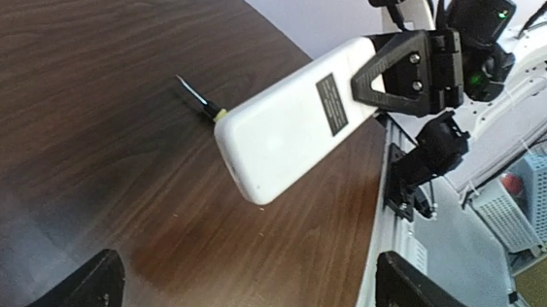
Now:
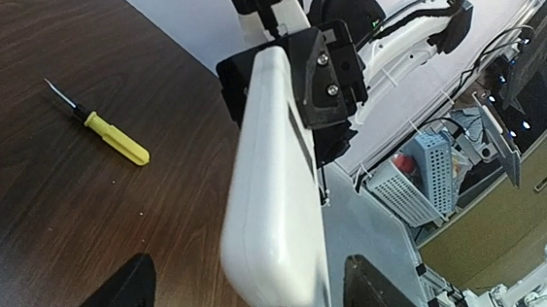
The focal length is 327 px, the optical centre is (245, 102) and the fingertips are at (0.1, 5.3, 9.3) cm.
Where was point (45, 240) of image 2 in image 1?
[170, 224]
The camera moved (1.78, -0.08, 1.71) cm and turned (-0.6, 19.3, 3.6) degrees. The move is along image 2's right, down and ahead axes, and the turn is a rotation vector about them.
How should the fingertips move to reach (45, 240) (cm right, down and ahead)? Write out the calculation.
Same point in image 1: (170, 224)
Lens distortion: too large to triangulate
Estimated depth ≈ 20.7 cm
Right of the camera ≈ -15.7 cm
Down from the camera ≈ 10.7 cm
From the fingertips = (right, down, depth) - fingertips = (-15.7, 10.7, 20.7) - (0.1, 5.3, 9.3) = (-15.8, 5.4, 11.4) cm
Would closing now pinch that exact spot? no
